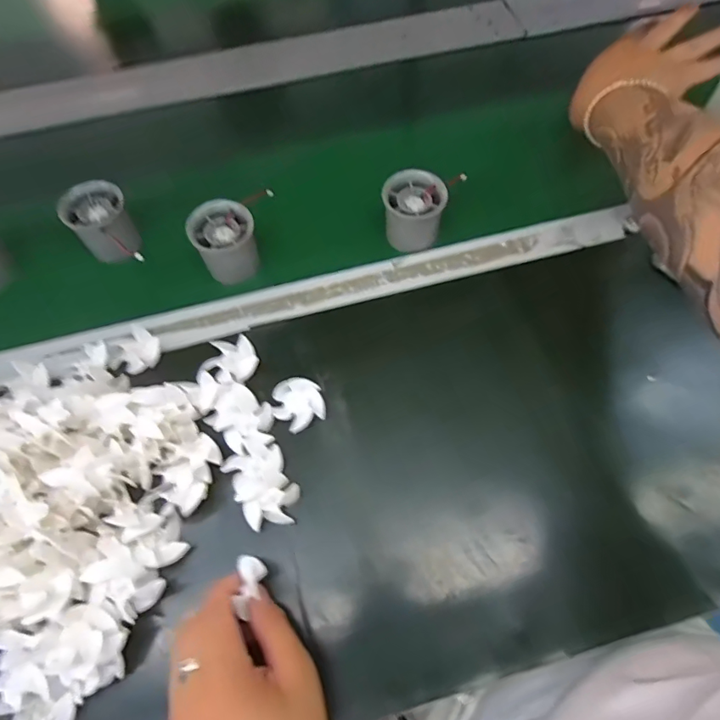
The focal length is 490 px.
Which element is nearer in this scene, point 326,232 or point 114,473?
point 114,473

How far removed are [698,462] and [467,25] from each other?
1.905 ft

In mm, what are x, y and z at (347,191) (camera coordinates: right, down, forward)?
(-19, -259, 759)

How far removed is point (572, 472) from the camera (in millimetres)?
422

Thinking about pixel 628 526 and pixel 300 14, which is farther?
pixel 300 14

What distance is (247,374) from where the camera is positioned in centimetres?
40.8

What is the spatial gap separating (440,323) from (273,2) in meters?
1.015

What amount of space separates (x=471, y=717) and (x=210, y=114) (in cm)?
76.2

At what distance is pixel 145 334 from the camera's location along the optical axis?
0.427m

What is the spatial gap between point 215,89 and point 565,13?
17.94 inches

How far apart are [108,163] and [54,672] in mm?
564

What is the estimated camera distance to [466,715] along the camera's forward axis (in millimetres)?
393

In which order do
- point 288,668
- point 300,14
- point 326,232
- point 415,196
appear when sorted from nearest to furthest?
point 288,668 → point 415,196 → point 326,232 → point 300,14

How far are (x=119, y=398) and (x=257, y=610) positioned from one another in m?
0.183

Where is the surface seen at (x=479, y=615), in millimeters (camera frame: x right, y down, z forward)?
(82, 175, 339)

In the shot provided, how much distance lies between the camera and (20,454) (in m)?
0.349

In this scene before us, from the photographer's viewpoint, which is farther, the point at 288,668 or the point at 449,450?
the point at 449,450

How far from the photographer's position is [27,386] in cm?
40.3

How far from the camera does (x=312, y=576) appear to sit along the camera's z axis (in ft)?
1.165

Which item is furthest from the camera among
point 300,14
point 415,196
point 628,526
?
point 300,14

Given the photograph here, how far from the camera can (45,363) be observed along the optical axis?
0.417 meters

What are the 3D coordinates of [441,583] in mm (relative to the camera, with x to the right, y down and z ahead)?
(58, 158, 348)

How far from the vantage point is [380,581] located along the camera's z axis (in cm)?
35.2
